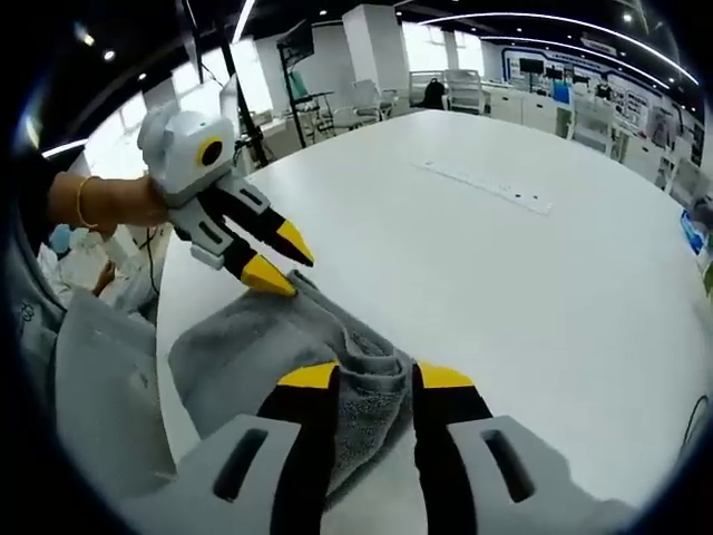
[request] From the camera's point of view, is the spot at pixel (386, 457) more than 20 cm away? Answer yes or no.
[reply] no
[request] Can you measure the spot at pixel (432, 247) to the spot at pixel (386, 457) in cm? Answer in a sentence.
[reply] I get 22.2 cm.
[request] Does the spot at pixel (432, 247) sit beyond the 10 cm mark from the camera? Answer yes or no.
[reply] yes
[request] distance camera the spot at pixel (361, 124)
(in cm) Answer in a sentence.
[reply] I'd estimate 280.0 cm.
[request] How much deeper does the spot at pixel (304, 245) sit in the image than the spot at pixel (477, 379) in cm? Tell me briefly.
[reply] 6.3 cm, approximately.
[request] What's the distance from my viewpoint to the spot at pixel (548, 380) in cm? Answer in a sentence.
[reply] The spot at pixel (548, 380) sits about 13.2 cm away.
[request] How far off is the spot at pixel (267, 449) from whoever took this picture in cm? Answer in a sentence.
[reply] The spot at pixel (267, 449) sits about 4.3 cm away.
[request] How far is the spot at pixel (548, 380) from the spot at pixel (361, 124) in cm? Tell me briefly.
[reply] Roughly 329.7 cm in a straight line.
